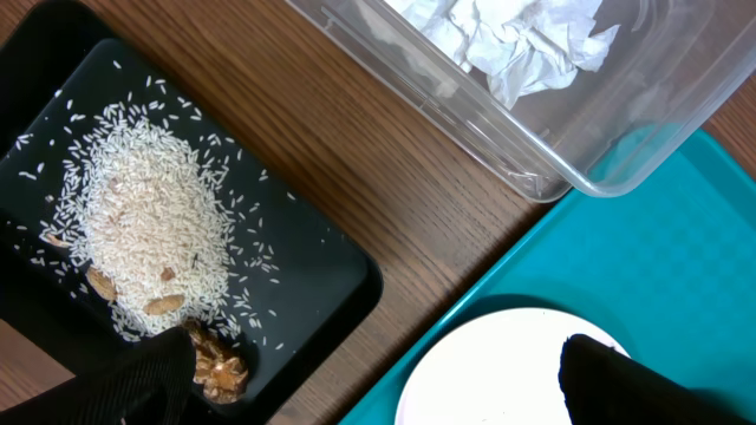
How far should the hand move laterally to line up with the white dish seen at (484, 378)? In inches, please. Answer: Roughly 3.2in to the right for the white dish seen at (484, 378).
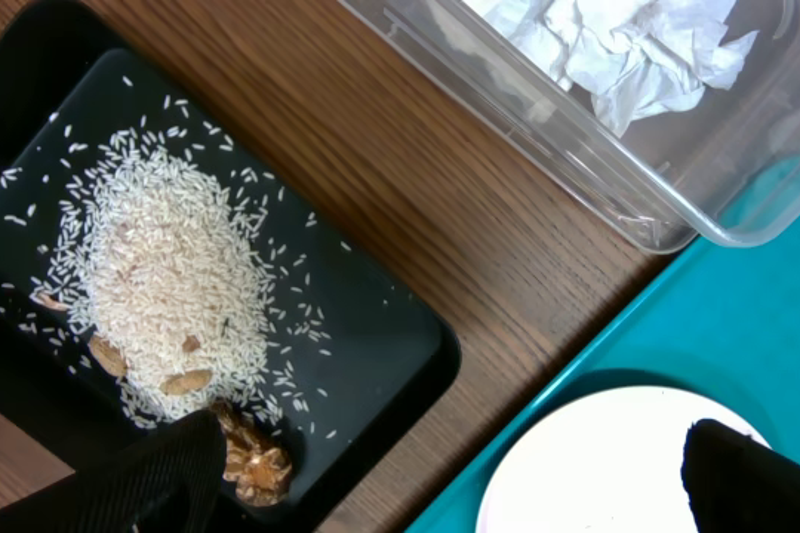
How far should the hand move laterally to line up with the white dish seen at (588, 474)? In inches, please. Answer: Roughly 3.2in to the right for the white dish seen at (588, 474).
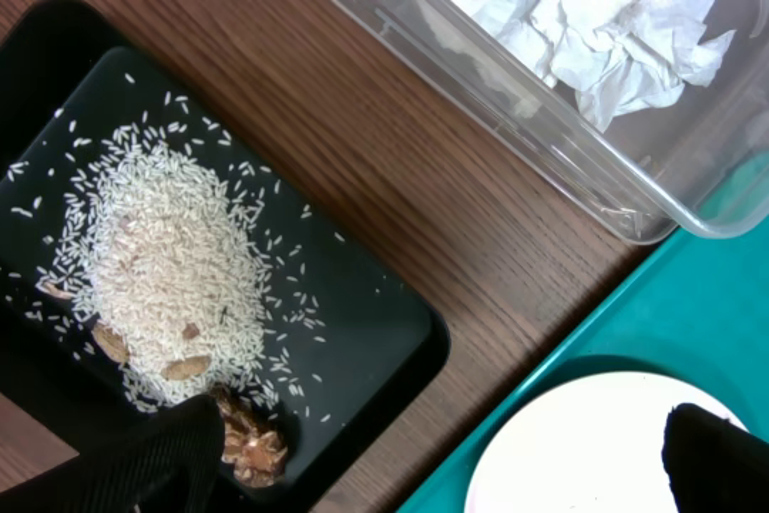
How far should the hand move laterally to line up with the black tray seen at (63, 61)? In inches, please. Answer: Roughly 8.2in to the left for the black tray seen at (63, 61).
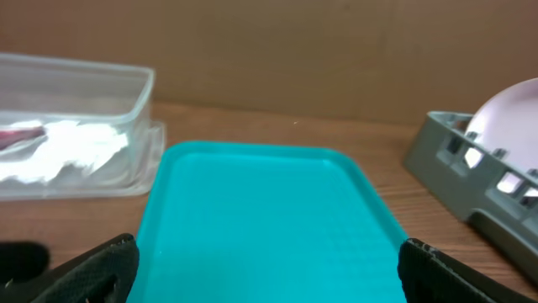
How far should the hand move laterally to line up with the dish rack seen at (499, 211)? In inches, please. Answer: Roughly 11.8in to the right for the dish rack seen at (499, 211).
